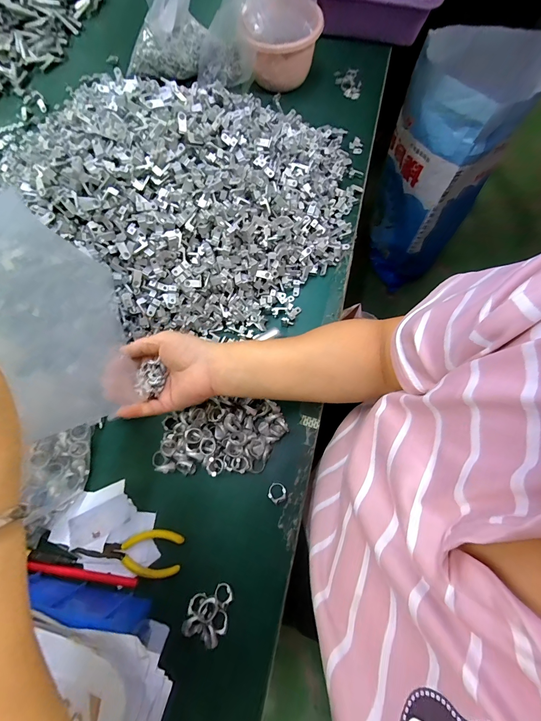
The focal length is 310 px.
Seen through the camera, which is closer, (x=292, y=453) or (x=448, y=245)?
(x=292, y=453)

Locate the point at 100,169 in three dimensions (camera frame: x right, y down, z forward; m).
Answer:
(-0.197, -0.223, 0.363)

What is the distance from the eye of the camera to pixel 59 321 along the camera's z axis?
386 mm

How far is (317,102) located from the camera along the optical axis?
0.59 m

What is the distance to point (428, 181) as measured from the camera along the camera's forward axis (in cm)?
80.1

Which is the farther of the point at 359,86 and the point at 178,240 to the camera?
the point at 359,86

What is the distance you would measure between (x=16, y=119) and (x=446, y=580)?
0.89m

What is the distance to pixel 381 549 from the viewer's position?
19.9cm

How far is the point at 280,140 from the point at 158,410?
41.7 cm

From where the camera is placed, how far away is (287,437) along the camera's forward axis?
15.75 inches

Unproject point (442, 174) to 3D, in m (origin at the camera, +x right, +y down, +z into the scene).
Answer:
(0.439, -0.474, 0.748)

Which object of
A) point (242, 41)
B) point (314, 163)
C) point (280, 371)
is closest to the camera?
point (280, 371)

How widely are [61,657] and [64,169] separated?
478 millimetres

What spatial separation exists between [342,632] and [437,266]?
131.2cm

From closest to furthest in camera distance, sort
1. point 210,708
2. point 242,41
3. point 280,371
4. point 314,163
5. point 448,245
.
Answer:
1. point 280,371
2. point 210,708
3. point 314,163
4. point 242,41
5. point 448,245

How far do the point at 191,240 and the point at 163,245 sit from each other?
3.9 centimetres

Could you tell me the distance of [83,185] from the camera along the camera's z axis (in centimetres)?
36.8

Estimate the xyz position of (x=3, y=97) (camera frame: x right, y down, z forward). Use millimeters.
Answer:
(-509, -506, 602)

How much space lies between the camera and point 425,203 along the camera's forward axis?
83.7cm

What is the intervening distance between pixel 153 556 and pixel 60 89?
0.83 m

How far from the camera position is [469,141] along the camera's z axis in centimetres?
64.8

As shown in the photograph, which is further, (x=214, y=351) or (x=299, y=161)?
(x=299, y=161)

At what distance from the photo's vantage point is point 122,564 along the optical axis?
1.192 ft
